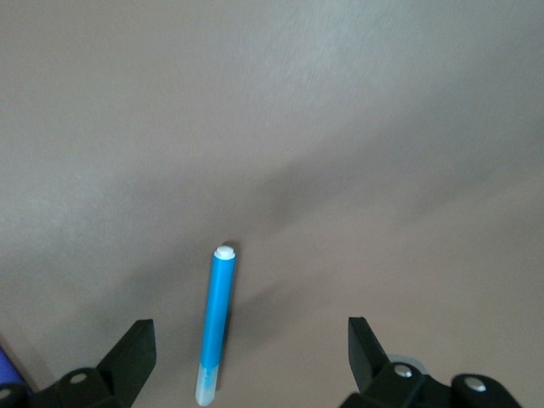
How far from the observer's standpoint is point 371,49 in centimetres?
22.2

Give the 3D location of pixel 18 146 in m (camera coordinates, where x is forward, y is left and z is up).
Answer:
(0.224, 0.176, 0.040)

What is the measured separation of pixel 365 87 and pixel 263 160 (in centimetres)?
8.7

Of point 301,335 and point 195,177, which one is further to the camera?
point 301,335

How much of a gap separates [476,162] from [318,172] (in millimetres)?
119

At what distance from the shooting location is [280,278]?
25.5cm

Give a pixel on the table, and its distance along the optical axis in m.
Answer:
(356, 127), 0.233 m

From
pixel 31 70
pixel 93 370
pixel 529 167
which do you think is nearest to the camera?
pixel 93 370

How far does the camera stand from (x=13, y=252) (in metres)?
0.240

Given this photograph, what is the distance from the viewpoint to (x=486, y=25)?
0.222 meters

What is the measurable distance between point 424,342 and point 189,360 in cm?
19.6

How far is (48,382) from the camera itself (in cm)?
26.4

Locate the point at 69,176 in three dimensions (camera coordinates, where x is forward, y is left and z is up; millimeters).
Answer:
(230, 144, 20)

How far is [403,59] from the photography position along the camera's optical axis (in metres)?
0.224

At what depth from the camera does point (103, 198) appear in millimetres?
234

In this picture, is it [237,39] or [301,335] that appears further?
[301,335]

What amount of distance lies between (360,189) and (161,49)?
168mm

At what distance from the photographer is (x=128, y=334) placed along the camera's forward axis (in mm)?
132
